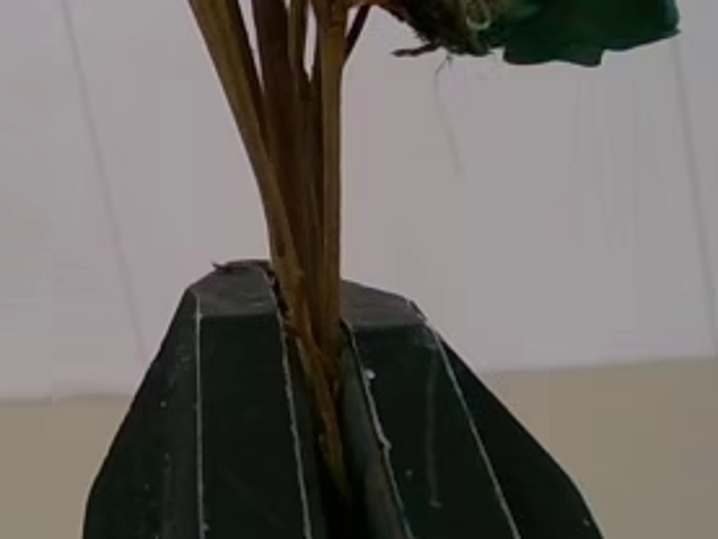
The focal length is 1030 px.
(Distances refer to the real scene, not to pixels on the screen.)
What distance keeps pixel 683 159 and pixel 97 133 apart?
383 mm

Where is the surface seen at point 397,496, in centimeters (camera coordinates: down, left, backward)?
(1.4, -0.2, -6.6)

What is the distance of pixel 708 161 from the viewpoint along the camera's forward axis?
609mm

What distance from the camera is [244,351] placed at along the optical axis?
0.244 feet

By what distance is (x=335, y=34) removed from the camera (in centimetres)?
8.6

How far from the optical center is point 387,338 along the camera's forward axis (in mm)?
79

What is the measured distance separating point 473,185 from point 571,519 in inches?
23.04

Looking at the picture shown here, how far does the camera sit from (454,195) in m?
0.65

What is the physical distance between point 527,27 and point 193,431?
1.94 inches

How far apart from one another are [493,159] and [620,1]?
549 millimetres

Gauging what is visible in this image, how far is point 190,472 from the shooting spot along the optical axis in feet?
0.21

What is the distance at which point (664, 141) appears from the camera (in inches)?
24.10

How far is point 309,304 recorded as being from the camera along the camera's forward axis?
81 mm

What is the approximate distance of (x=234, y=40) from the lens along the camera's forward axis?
8.6 centimetres

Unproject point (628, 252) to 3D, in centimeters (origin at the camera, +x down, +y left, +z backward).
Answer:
(-1.1, -15.7, -63.4)

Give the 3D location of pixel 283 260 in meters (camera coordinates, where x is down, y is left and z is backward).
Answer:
(-0.001, 0.006, -0.082)
